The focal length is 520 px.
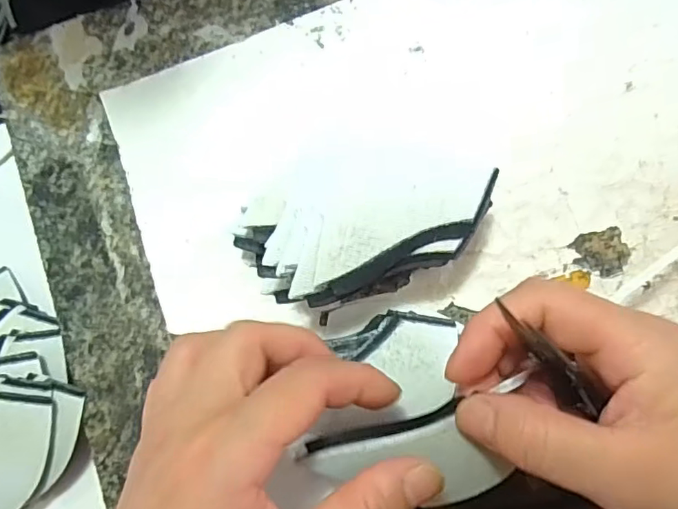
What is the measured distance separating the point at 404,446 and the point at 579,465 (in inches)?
2.57

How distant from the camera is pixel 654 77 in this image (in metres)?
0.27

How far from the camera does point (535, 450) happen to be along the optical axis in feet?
0.57

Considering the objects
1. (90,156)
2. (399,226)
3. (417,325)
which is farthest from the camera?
(90,156)

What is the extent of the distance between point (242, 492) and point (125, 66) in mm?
238

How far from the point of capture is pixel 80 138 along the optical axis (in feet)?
0.95

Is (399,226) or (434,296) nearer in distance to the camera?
(399,226)

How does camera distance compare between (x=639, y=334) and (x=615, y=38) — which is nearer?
(x=639, y=334)

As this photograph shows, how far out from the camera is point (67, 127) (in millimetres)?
291

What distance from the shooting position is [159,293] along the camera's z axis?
279 mm

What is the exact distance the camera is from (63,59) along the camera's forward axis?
0.29 m

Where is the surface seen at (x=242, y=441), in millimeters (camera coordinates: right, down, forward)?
(-31, 60, 171)

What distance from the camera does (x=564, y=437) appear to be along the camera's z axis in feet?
0.57

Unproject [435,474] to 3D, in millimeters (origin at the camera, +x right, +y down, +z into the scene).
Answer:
(35, 79, 190)

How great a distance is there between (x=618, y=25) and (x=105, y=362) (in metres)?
0.33

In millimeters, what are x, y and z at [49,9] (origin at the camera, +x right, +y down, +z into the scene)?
(-186, -158, 334)

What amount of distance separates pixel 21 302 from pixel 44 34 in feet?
0.51

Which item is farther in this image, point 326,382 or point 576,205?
point 576,205

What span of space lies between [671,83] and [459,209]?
15.5cm

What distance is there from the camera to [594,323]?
17.6 cm

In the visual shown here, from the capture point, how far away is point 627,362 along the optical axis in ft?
0.56

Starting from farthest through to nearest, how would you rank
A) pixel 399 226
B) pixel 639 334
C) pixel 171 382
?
pixel 399 226 → pixel 171 382 → pixel 639 334

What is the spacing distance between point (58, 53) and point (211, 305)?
0.558ft
